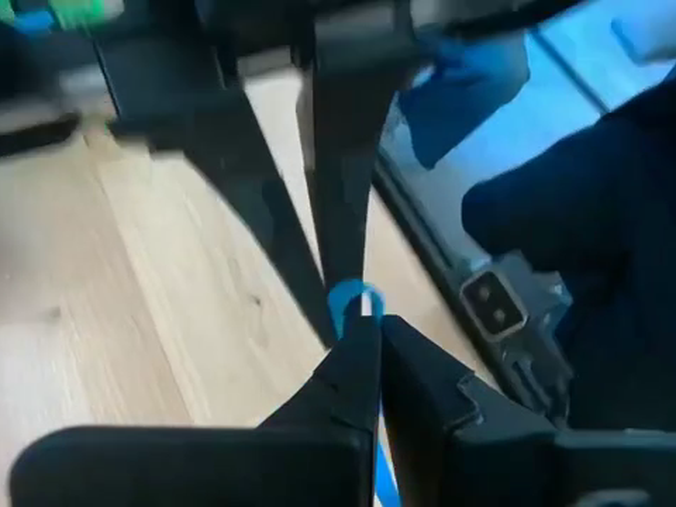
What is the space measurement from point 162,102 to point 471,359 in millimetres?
280

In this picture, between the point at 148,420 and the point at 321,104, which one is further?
the point at 148,420

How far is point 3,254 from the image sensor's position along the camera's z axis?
0.280m

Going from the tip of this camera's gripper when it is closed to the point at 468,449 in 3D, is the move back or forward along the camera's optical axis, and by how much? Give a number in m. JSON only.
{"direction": "back", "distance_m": 0.056}

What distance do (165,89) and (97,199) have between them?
249 millimetres

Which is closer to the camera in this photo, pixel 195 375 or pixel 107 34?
pixel 107 34

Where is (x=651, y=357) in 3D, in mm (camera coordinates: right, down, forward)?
(477, 158, 690)

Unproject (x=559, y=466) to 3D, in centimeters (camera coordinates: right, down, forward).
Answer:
(1.7, 1.7, 3.6)

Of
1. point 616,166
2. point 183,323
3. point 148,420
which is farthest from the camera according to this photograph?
point 616,166

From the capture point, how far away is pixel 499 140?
64.40 inches

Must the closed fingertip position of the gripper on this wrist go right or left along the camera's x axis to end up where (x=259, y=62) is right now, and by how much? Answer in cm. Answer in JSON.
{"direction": "left", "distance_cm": 2.9}

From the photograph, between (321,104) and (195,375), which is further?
(195,375)

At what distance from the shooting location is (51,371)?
25.5 centimetres

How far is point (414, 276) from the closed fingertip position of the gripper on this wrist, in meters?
0.236

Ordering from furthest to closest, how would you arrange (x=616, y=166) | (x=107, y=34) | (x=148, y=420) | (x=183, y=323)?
1. (x=616, y=166)
2. (x=183, y=323)
3. (x=148, y=420)
4. (x=107, y=34)

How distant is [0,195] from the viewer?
0.297 meters

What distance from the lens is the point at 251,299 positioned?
302 millimetres

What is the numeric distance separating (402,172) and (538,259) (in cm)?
56.7

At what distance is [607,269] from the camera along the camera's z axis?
0.790 m

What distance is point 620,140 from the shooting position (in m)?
0.771

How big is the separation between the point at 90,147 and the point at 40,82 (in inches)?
9.89

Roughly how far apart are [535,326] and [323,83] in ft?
0.785

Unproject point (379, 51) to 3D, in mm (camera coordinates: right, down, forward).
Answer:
(9, -45, 101)

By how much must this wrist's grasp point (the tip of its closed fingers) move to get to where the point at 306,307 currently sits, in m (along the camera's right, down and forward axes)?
(-0.018, -0.006, 0.012)

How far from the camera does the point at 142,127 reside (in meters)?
0.096

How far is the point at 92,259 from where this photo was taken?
0.952 feet

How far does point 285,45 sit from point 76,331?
231 mm
